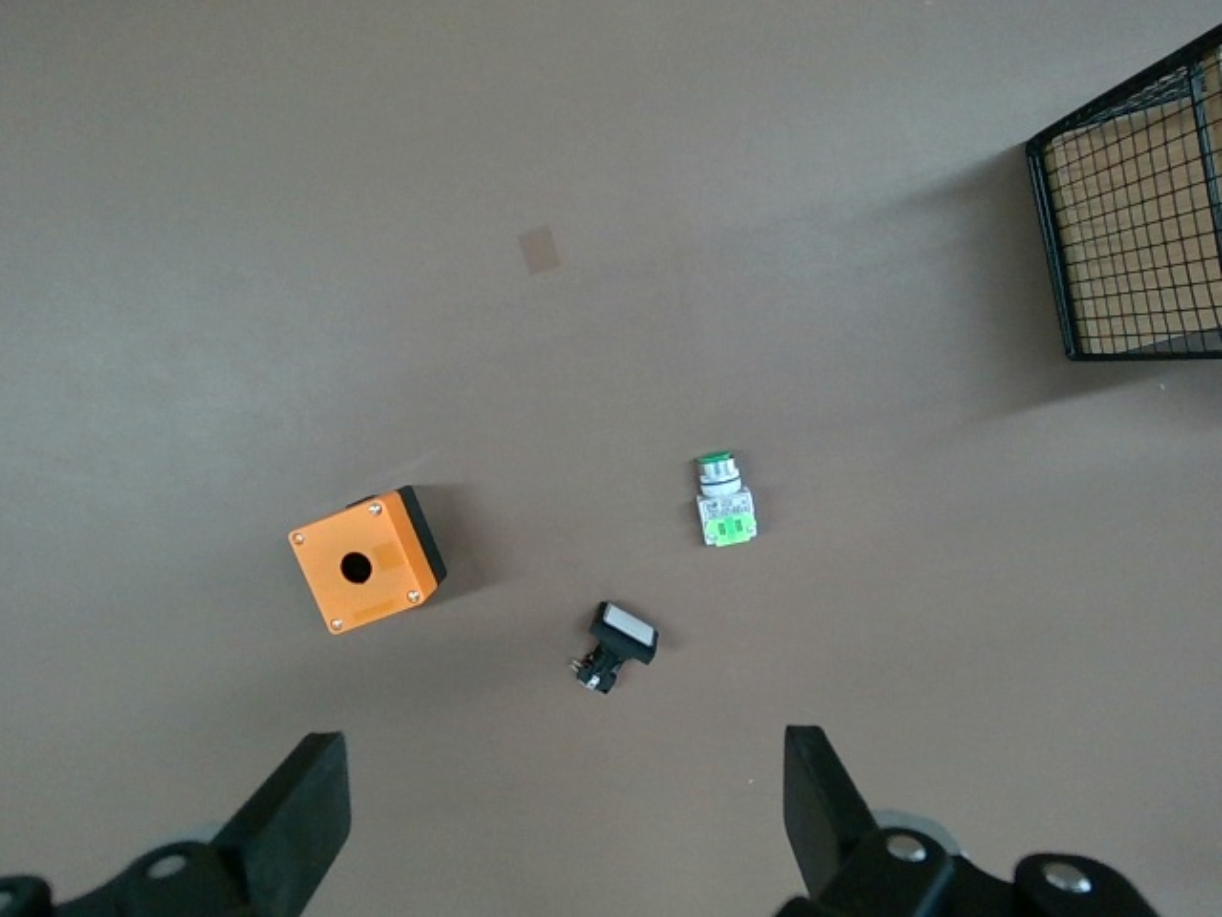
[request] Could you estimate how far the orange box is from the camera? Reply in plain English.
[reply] Roughly 49.6 centimeters from the viewpoint.
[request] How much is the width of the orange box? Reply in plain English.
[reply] roughly 8.7 centimeters
